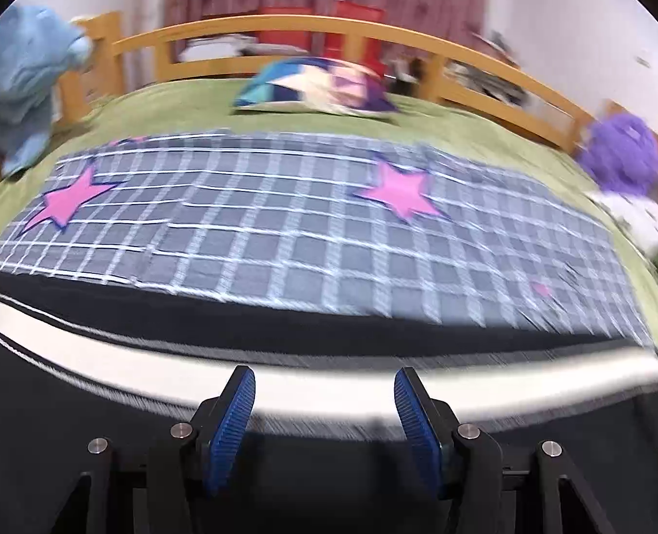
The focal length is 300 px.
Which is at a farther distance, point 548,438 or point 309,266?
point 309,266

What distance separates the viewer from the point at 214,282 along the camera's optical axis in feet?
0.76

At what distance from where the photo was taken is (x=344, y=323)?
0.19 meters

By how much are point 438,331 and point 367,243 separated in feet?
0.41

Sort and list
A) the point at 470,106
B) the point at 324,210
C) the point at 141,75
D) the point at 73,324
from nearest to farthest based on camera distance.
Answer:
the point at 73,324
the point at 324,210
the point at 470,106
the point at 141,75

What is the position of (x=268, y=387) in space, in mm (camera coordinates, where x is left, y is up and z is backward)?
(34, -68, -158)

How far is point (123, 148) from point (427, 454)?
52.3cm

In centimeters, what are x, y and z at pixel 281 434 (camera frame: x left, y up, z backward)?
(2.5, -8.7, -13.9)

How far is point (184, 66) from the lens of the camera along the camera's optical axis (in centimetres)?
77.6

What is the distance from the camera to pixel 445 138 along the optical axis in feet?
2.02

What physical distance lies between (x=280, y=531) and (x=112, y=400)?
123 millimetres

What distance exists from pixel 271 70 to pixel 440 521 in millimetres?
826

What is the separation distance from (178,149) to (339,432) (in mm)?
411

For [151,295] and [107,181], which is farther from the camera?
[107,181]

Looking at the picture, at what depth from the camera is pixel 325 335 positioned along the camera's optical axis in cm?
18.6

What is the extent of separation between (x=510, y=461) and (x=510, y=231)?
361 mm

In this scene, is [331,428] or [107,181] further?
[107,181]

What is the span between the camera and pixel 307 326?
0.19 meters

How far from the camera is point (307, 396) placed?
0.16 m

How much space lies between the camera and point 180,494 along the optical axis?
0.05 meters

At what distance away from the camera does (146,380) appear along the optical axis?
5.91 inches

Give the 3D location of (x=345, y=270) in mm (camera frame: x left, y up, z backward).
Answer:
(-14, -3, -256)

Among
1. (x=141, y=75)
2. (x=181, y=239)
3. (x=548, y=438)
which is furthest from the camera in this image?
(x=141, y=75)
